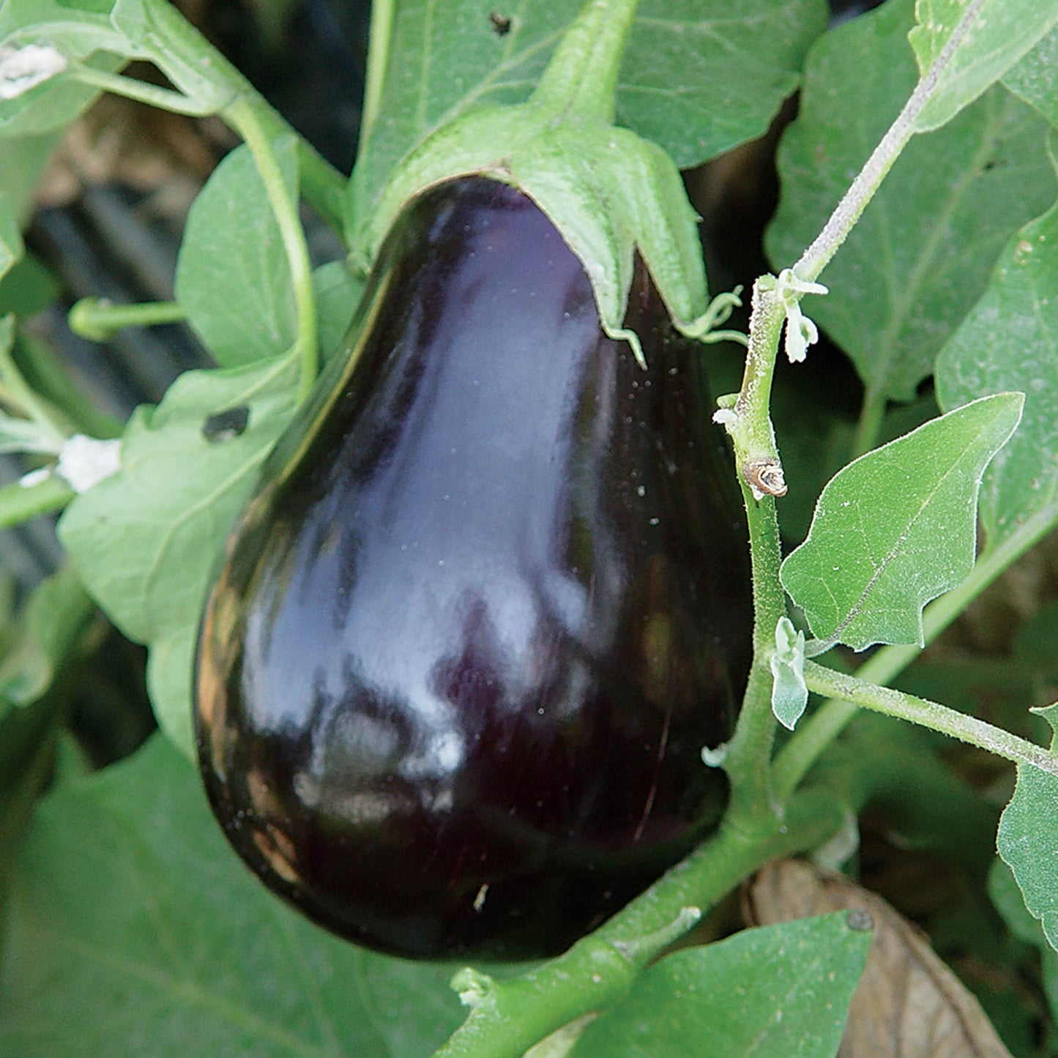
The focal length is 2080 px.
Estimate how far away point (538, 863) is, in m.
0.419
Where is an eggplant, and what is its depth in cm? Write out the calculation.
Position in the image: (480, 605)
Opposite edges: (427, 955), (534, 203)
Size in the image = sqrt((534 - 427)^2 + (955 - 203)^2) = 760 px
True size: about 15.0 cm
Depth = focal length * true size / size in the image = 2080 * 15.0 / 760 = 41.1 cm
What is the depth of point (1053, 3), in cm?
32.3
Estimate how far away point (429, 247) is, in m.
0.420
